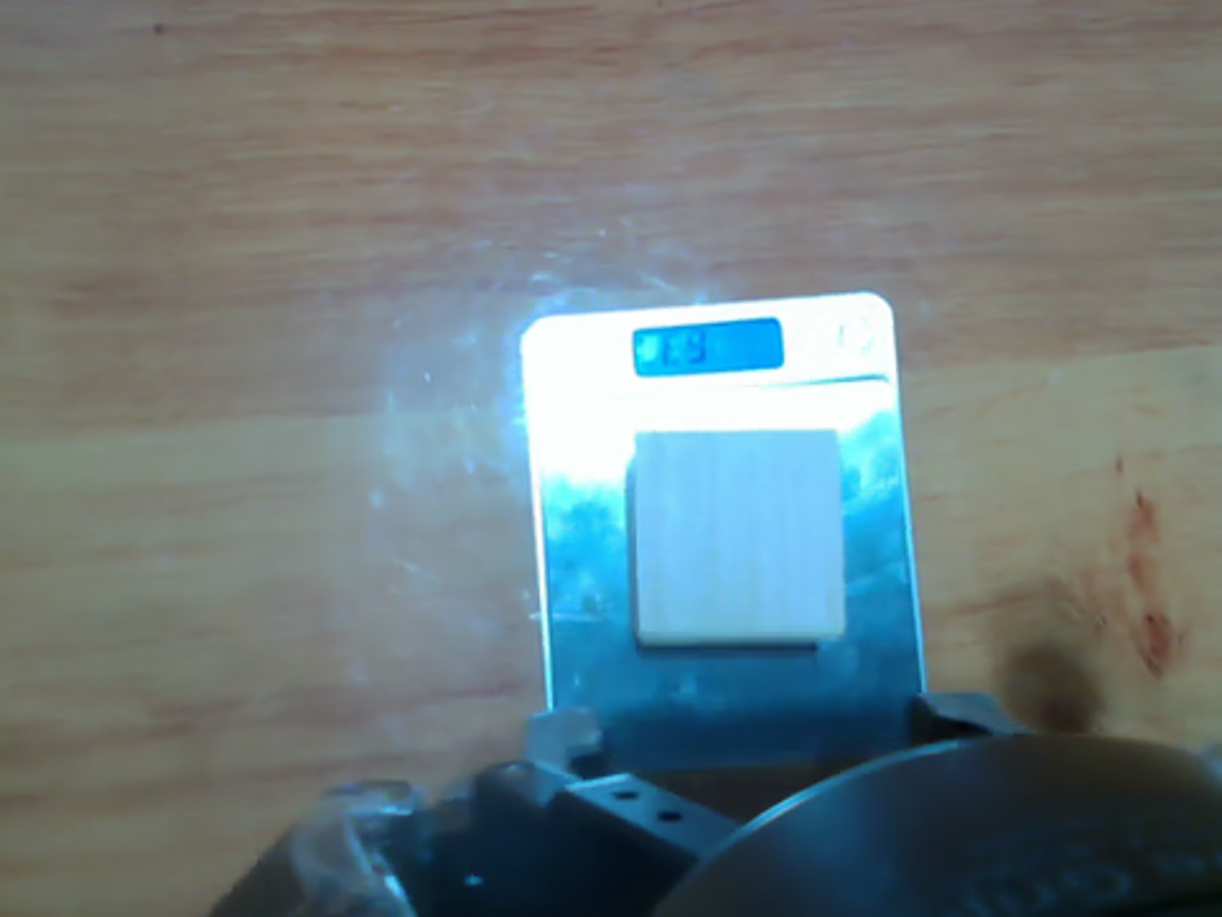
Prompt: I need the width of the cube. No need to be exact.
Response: That'd be about 0.05 m.

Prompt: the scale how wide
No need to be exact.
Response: About 0.10 m, judging by the image.

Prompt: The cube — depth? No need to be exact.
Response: It's about 0.27 m away.

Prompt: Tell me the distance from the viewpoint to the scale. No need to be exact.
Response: Estimated at 0.32 m.

